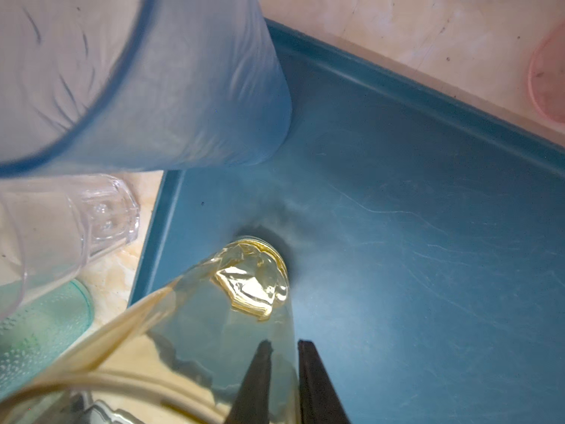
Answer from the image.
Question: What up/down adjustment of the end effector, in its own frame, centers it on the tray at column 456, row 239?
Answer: 0.004 m up.

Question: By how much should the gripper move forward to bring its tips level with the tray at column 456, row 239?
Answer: Approx. 0.082 m.

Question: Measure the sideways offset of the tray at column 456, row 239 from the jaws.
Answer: 0.113 m right.

